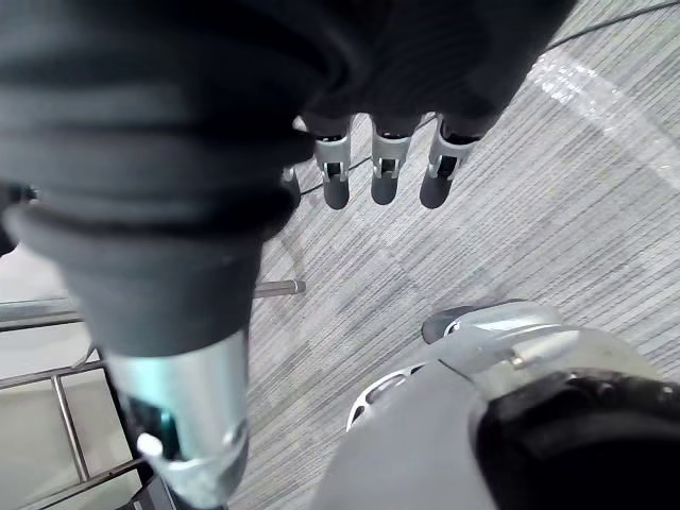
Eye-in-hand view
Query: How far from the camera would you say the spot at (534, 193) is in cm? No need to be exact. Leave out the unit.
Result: 53
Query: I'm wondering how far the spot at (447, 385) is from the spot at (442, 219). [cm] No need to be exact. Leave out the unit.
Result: 49
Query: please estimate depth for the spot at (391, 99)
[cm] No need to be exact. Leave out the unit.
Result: 8
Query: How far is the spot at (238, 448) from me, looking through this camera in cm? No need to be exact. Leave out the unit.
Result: 8
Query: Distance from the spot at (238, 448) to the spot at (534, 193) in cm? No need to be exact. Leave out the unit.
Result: 59
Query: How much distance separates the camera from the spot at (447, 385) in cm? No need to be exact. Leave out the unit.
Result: 16
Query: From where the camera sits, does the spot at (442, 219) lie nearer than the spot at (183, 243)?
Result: No
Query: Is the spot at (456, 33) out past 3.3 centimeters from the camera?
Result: Yes
